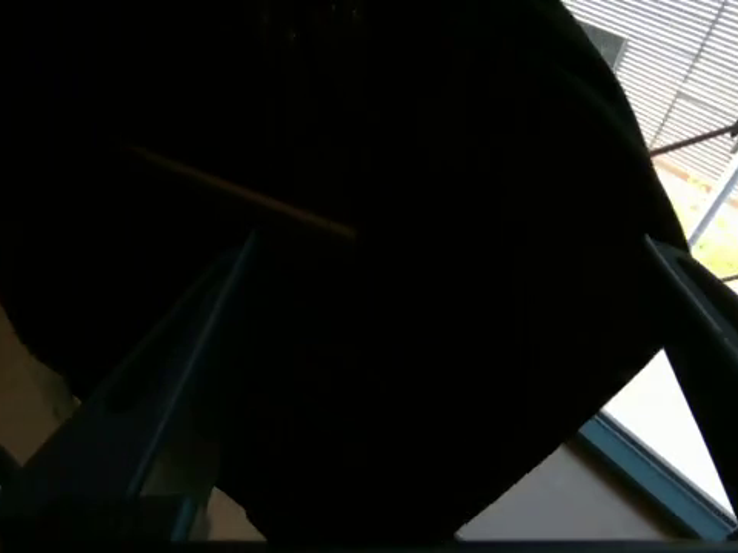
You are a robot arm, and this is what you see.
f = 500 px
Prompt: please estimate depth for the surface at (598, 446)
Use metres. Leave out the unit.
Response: 1.137

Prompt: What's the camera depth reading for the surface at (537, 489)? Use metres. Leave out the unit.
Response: 1.068

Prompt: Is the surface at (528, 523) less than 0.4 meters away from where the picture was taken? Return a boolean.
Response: false

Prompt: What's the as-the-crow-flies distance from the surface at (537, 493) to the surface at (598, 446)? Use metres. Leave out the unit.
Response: 0.205

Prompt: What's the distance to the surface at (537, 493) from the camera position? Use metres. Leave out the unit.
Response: 1.064

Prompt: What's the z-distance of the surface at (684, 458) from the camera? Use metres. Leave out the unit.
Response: 1.099

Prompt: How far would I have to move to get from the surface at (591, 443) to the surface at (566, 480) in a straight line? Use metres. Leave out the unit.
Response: 0.124

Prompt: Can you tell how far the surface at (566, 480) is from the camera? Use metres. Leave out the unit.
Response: 1.079

